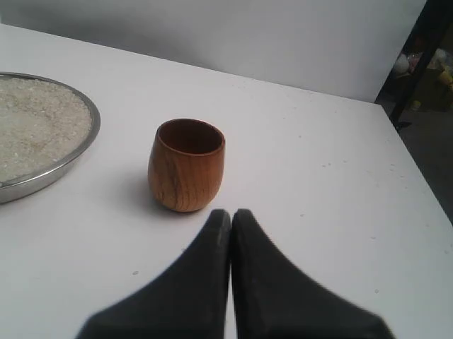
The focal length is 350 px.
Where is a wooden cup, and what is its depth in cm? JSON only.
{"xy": [189, 183], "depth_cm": 32.4}
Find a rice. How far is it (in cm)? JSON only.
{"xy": [44, 119], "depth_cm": 40.4}
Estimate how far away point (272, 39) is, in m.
0.663
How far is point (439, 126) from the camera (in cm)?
285.6
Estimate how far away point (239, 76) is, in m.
0.698
